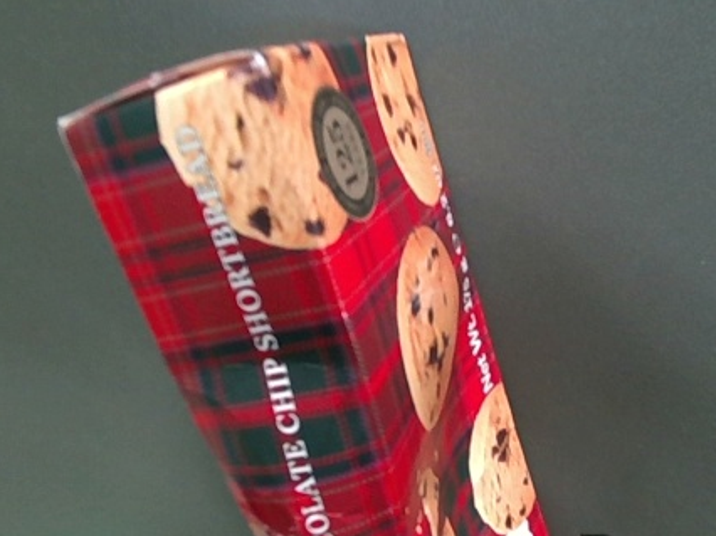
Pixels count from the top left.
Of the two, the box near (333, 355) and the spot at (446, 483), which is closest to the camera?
The box near (333, 355).
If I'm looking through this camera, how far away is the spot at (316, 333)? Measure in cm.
11.0 centimeters.
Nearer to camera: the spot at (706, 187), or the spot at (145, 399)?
The spot at (706, 187).
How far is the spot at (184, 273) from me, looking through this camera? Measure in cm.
11.1 centimeters.
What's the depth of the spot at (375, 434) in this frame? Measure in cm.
11.6 centimeters.
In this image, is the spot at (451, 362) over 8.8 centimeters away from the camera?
Yes.
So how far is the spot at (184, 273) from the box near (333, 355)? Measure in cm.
2.8 centimeters.
